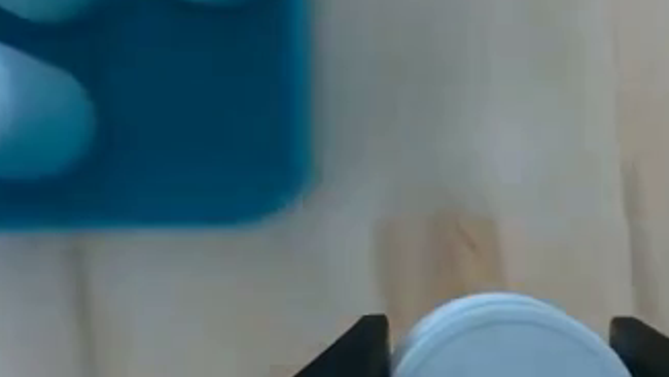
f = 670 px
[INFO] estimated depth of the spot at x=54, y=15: 26.4 centimetres
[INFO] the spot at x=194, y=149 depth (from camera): 26.3 centimetres
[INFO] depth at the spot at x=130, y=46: 27.0 centimetres
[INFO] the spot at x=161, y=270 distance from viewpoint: 26.4 centimetres
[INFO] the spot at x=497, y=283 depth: 24.7 centimetres
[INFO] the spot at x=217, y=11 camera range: 26.7 centimetres
